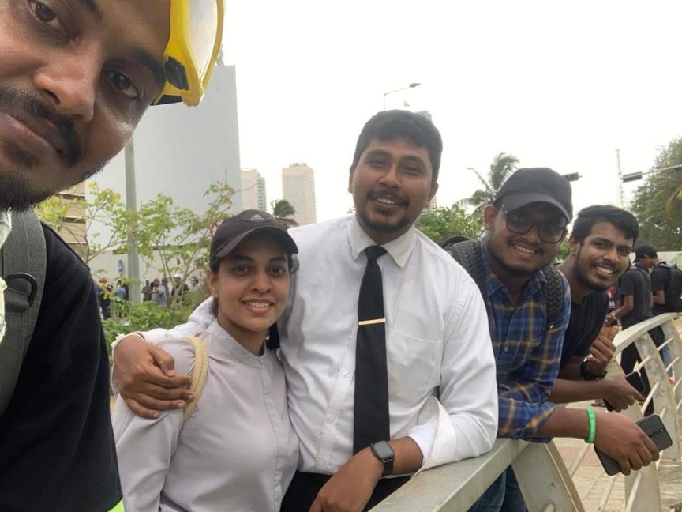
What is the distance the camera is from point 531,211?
246 cm

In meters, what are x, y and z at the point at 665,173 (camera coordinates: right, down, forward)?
(19.71, -5.02, 36.08)

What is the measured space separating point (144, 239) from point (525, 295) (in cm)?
700

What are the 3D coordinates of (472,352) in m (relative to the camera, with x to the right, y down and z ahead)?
(0.42, 0.31, 1.90)

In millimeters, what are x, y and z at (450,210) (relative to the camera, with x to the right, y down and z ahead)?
(4379, -1821, 23620)

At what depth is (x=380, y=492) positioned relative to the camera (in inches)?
72.0

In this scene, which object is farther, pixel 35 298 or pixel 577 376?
pixel 577 376

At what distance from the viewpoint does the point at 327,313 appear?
1.99 m

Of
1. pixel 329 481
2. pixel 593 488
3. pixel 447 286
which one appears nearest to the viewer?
pixel 329 481

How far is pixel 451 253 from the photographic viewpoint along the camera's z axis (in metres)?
2.54

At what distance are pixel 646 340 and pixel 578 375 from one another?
2109 mm

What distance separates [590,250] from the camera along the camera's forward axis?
10.7ft

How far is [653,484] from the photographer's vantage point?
3089mm

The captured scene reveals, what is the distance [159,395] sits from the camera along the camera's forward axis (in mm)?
1618

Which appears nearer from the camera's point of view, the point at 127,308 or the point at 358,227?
the point at 358,227

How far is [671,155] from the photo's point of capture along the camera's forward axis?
36116mm

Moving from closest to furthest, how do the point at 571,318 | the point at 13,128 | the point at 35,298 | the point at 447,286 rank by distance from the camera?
the point at 13,128 → the point at 35,298 → the point at 447,286 → the point at 571,318

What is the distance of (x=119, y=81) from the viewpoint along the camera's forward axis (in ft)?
3.70

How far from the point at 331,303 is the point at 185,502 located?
75 cm

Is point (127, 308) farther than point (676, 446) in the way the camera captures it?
Yes

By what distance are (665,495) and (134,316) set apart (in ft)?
16.6

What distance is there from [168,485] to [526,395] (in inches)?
52.1

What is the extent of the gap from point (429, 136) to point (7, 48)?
1433mm
